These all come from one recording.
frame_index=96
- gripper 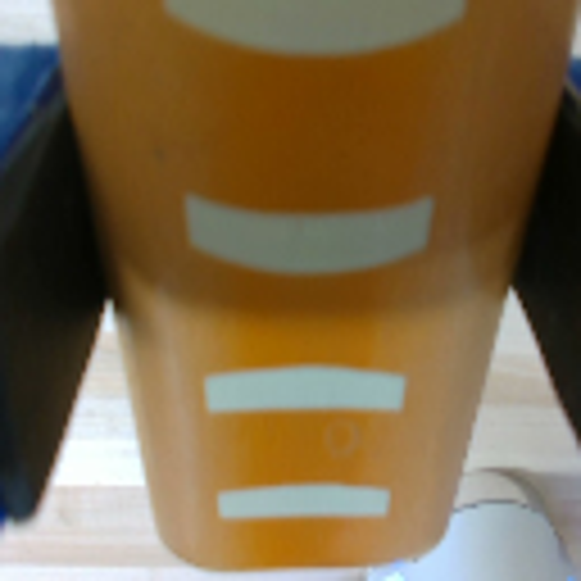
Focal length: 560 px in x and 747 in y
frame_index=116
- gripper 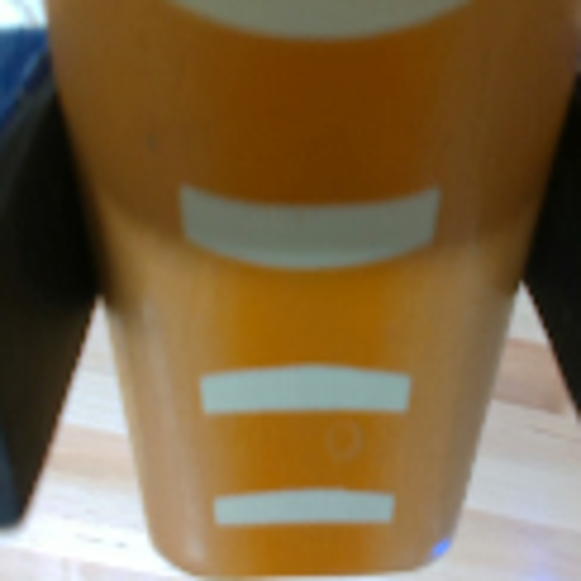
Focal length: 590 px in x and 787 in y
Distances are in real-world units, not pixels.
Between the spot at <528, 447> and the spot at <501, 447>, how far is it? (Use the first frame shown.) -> Around 21 millimetres.
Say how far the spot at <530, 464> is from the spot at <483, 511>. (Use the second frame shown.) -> Just about 41 millimetres.
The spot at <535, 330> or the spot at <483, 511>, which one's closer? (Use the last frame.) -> The spot at <535, 330> is closer to the camera.
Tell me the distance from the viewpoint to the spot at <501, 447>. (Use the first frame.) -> 418 millimetres or so.
